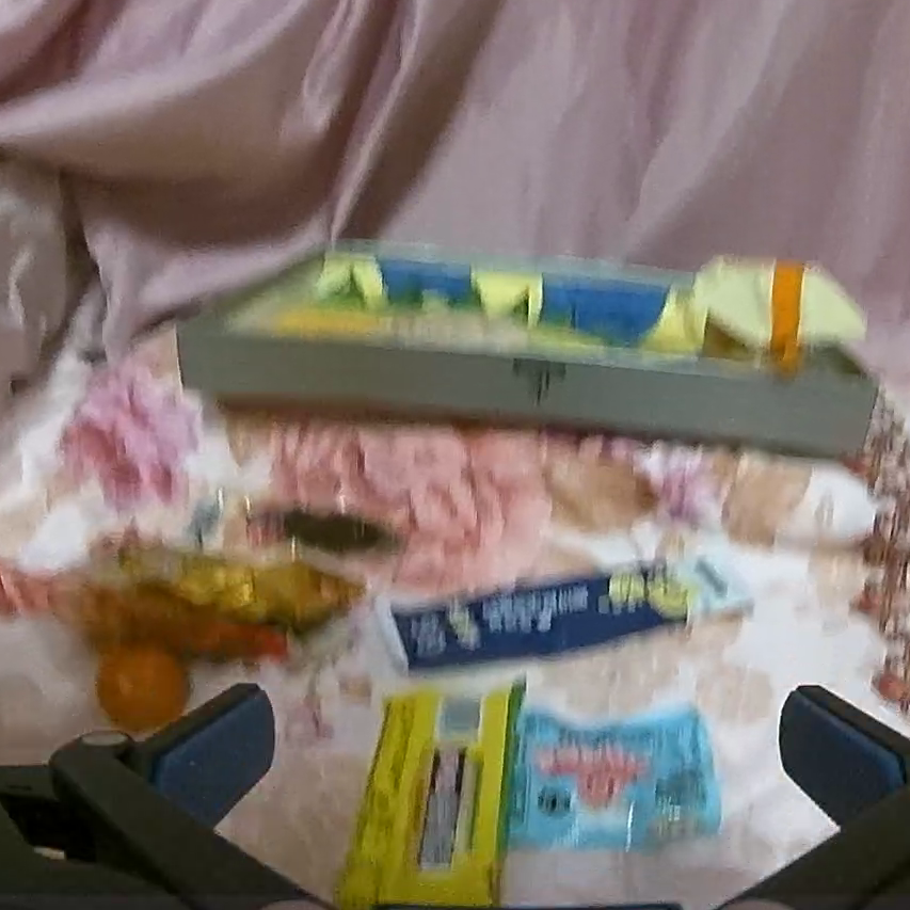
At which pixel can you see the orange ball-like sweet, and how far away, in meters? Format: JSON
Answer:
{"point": [140, 684], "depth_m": 0.273}
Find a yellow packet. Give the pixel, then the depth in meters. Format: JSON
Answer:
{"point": [436, 796], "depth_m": 0.254}
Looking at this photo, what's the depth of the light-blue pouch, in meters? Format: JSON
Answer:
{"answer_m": 0.272}
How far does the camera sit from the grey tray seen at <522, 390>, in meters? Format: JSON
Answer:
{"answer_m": 0.363}
